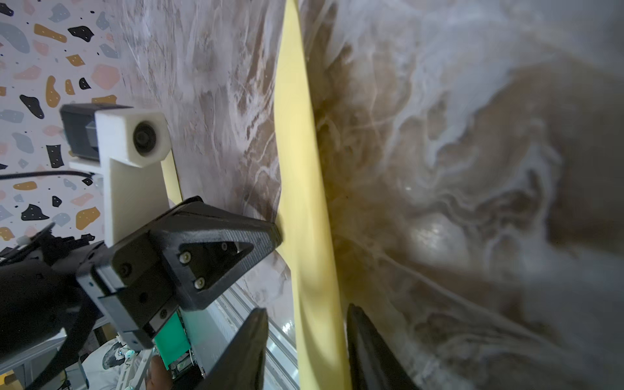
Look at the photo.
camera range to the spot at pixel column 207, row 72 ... 7.3 inches.
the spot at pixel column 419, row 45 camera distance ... 2.7 inches.
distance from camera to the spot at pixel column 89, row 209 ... 23.4 inches.
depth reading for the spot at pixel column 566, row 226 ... 2.1 inches.
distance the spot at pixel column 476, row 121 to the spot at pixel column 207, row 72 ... 7.7 inches.
